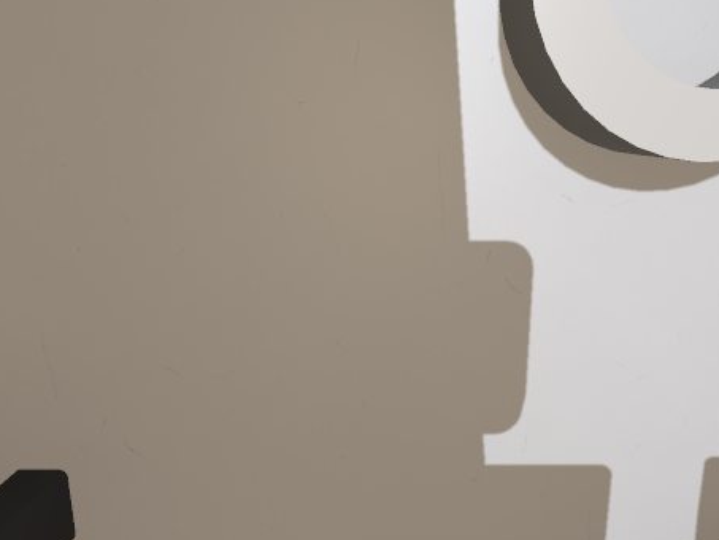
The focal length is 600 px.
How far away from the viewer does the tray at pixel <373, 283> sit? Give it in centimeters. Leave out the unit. 10.2
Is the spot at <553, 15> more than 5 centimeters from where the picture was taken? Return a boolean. True
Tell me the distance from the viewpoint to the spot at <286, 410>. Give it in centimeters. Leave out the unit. 10.8
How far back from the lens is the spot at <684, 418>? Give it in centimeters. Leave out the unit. 10.6
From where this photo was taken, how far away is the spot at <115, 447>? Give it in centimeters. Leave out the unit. 11.0
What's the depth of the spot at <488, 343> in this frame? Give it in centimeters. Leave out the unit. 10.4
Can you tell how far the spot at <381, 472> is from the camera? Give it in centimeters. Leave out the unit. 11.0
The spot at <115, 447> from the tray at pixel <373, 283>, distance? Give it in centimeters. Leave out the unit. 5.5
